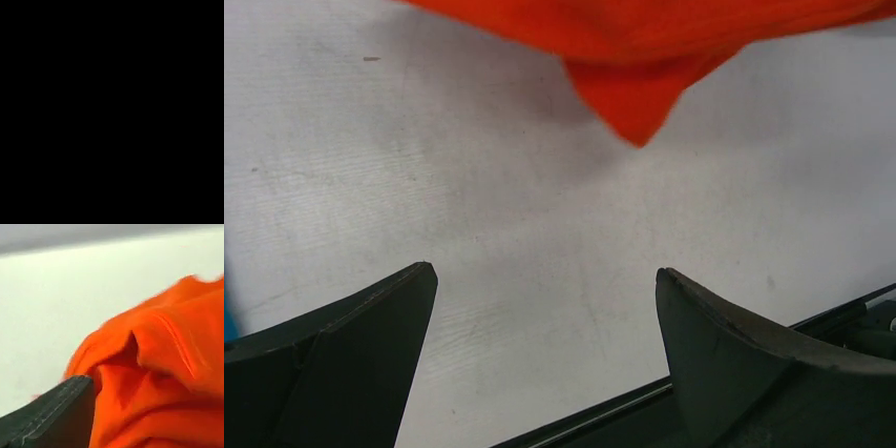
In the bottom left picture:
farther object (pixel (77,313) | pixel (204,412))	pixel (77,313)
farther object (pixel (88,398) | pixel (181,249))	pixel (181,249)
sensor-to-pixel (51,289) distance (mm)	814
distance camera to pixel (48,321) (mm)	774
pixel (101,256) camera distance (mm)	794
